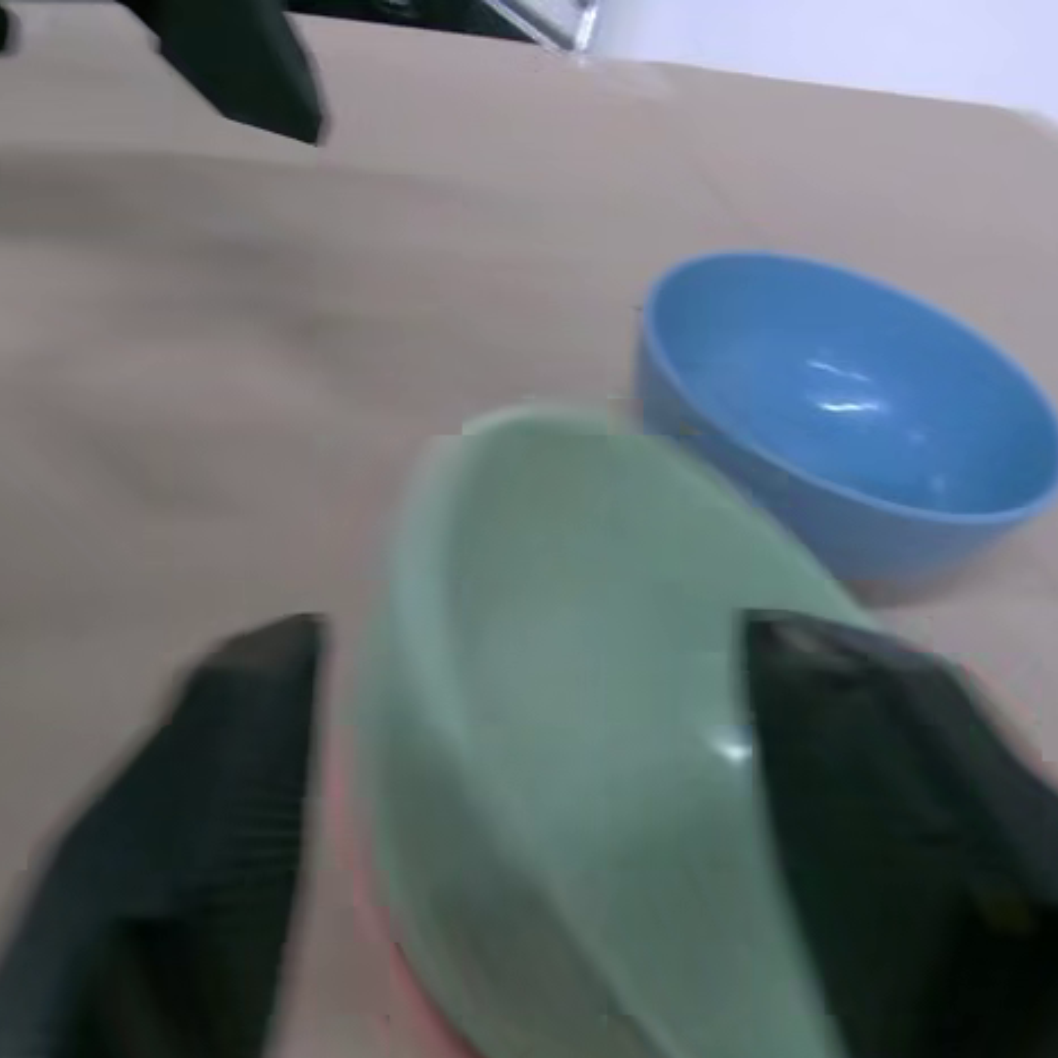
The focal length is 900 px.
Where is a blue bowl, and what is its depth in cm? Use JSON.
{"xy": [898, 442], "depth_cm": 31.6}
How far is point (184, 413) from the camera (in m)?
0.28
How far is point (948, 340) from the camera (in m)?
0.31
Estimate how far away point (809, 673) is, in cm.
8.2
